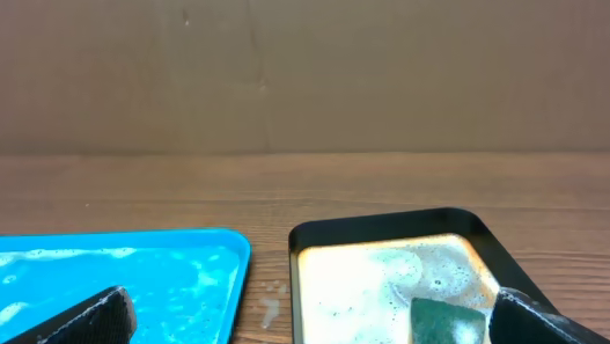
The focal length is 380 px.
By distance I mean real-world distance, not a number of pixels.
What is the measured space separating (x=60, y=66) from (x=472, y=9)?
66.6 cm

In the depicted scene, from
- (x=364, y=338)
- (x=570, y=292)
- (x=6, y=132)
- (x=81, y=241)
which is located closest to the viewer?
(x=364, y=338)

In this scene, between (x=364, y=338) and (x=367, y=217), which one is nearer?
(x=364, y=338)

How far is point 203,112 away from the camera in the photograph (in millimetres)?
642

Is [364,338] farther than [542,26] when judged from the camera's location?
No

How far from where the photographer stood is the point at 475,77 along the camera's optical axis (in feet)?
1.804

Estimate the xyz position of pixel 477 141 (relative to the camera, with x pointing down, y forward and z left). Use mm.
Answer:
(-48, 596, -276)

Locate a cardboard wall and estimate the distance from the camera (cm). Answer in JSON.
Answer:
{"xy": [313, 57], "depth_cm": 57.1}

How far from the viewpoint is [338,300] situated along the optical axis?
12.78 inches

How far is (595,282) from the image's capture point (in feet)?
1.103

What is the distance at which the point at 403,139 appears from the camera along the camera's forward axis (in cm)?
61.2

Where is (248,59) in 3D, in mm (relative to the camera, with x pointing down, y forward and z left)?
(-176, 588, 89)

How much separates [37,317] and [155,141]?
1.284ft

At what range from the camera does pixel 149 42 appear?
59.8 cm

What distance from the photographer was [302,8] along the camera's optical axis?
1.773 feet

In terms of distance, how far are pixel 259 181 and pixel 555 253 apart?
38.4cm

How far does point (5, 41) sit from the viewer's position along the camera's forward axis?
63.9cm

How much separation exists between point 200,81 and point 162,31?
9.3 cm
